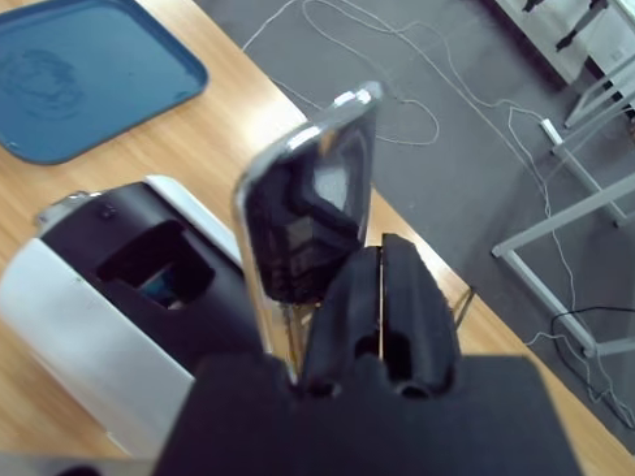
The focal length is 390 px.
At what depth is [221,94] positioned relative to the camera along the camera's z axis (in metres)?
0.531

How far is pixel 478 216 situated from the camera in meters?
1.881

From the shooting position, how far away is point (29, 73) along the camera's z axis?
17.05 inches

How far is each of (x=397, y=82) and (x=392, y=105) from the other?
19.7 centimetres

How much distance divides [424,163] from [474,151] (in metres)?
0.440

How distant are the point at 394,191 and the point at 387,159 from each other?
0.174m

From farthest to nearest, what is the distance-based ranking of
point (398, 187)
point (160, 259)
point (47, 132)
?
point (398, 187) > point (47, 132) > point (160, 259)

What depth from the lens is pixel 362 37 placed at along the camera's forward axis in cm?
211.4

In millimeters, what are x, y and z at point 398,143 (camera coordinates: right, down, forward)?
(392, -454, 1863)

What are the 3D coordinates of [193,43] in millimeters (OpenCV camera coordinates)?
(-160, -254, 548)

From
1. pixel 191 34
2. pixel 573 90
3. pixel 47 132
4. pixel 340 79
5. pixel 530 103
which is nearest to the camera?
pixel 47 132

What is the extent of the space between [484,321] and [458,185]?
151.2cm

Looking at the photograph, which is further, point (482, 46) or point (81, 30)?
point (482, 46)

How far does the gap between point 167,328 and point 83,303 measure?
0.106 feet

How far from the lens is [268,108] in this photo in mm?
553

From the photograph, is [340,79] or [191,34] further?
[340,79]

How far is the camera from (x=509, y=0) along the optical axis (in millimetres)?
3143

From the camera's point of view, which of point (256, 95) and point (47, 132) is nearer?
point (47, 132)

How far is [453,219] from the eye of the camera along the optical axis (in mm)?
1795

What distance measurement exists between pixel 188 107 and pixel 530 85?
310.5 cm

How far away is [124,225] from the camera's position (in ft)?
0.594

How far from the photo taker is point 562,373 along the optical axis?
164.0 centimetres

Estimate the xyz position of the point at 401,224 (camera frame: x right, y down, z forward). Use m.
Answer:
(0.124, -0.020, 0.562)
